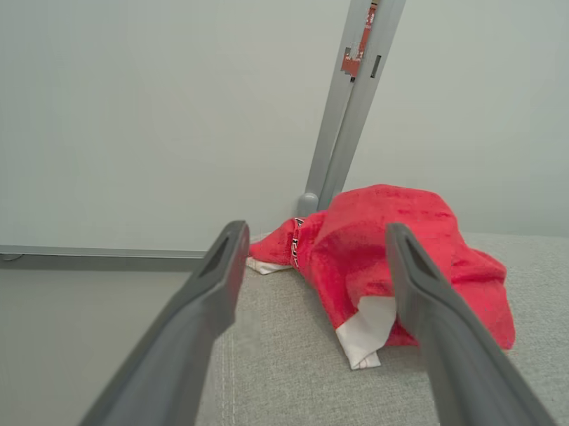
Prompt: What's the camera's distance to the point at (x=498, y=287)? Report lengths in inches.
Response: 9.6 in

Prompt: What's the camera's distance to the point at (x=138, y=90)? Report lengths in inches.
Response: 20.2 in

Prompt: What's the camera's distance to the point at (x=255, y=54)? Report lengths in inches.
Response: 19.9 in

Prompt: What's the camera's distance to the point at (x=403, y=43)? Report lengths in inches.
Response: 20.5 in

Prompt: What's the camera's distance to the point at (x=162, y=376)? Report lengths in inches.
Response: 2.5 in

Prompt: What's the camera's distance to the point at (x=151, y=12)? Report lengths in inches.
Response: 17.9 in

